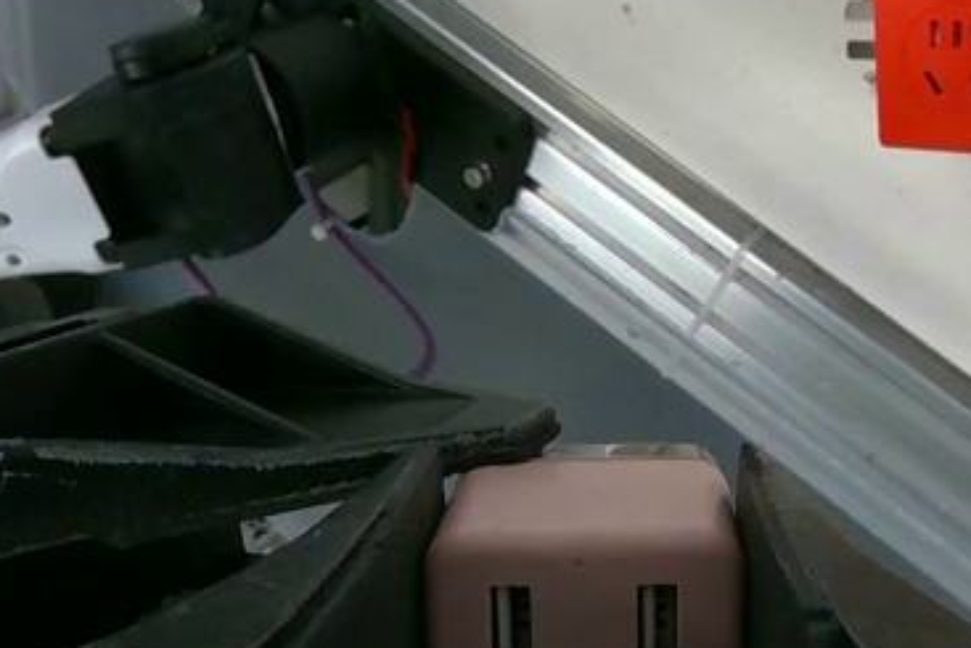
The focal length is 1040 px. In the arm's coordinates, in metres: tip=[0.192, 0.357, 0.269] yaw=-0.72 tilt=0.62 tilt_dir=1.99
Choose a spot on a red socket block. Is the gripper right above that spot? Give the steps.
Red socket block: at (961, 83)
Spot straight below the gripper: (626, 434)
Error right in the picture: about -0.011 m, ignoring height (the point only appears right of the landing spot because of the viewpoint)
Error up in the picture: about -0.011 m, ignoring height (the point only appears above the landing spot because of the viewpoint)
Picture right, in the arm's axes = (cos(yaw), sin(yaw)) = (cos(-0.72), sin(-0.72)) = (0.752, -0.659)
Picture up, in the arm's axes = (-sin(yaw), cos(yaw)) = (0.659, 0.752)
Move = error right * picture right + error up * picture up = -0.011 * (0.752, -0.659) + (-0.011) * (0.659, 0.752) = (-0.016, -0.001) m
Target = tip + move = (0.192, 0.357) + (-0.016, -0.001) = (0.176, 0.356) m
Distance to move = sqrt((-0.016)^2 + (-0.001)^2) = 0.016 m
Lined up (within 0.02 m)? 0.016 < 0.02, so yes
